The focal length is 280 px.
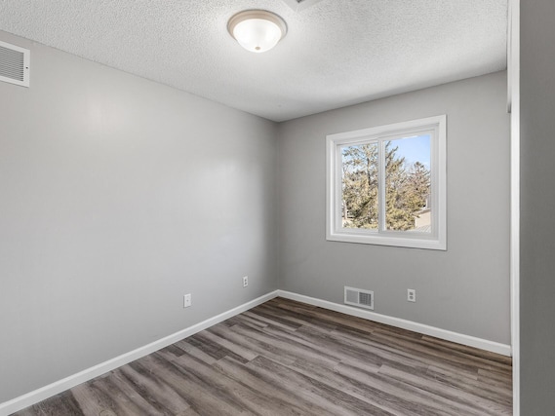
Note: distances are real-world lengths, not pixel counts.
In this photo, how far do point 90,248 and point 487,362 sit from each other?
3.34m

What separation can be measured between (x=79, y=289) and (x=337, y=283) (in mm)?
2599

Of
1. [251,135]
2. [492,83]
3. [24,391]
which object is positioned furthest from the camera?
[251,135]

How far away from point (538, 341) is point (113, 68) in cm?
294

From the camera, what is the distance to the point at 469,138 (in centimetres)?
253

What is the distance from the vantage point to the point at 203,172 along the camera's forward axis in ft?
9.88

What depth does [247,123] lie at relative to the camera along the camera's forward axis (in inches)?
139

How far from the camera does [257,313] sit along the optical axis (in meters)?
3.41

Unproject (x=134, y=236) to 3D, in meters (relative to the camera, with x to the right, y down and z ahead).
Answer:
(-1.26, 0.25, 2.45)

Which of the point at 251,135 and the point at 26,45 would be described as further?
the point at 251,135

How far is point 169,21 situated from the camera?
173cm

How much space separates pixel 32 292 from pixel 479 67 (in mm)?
3822

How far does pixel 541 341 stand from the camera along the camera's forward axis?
0.51 metres

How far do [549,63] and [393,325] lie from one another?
301 centimetres

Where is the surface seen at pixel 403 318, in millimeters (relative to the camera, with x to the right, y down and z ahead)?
(1336, 1170, 2935)

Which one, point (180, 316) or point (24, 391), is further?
point (180, 316)

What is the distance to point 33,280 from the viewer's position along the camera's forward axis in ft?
6.30

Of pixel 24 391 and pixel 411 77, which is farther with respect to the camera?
pixel 411 77

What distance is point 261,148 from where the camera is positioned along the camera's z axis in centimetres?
373

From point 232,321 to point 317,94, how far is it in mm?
2672

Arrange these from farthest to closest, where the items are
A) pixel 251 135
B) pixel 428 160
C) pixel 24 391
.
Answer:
pixel 251 135 > pixel 428 160 > pixel 24 391

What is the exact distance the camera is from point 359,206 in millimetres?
3372

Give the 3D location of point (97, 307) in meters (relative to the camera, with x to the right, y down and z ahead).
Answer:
(-1.44, 0.79, 2.23)
